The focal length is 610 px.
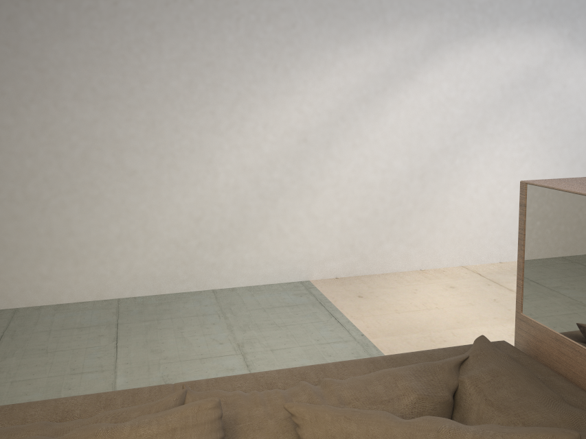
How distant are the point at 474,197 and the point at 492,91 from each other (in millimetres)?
757

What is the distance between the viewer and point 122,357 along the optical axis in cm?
294

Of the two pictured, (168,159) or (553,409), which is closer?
(553,409)

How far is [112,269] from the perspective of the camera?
376cm

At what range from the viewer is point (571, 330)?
133 cm

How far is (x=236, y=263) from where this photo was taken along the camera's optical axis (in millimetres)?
3965

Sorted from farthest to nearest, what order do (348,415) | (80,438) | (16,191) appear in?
(16,191), (348,415), (80,438)

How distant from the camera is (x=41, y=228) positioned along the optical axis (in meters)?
3.61

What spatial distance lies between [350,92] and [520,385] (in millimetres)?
2990

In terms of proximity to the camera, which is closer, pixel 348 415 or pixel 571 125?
pixel 348 415

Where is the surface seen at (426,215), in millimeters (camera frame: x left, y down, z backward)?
(-931, -28, -4258)

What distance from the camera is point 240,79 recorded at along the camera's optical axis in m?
3.75

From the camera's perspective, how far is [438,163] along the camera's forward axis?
166 inches

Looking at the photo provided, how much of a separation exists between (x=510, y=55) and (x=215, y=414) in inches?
152

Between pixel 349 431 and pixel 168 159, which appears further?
pixel 168 159

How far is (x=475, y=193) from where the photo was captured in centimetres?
433

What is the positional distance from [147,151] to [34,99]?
70 cm

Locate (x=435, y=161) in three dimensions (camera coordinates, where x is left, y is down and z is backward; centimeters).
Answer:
(-99, -40, -420)

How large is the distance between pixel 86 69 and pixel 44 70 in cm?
23

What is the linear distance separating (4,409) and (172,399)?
0.34 m

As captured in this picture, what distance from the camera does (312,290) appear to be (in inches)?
154

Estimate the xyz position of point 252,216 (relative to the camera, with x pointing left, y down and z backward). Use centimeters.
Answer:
(26, -2, -393)

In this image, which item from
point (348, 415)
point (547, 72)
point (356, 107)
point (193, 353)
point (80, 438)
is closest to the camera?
point (80, 438)
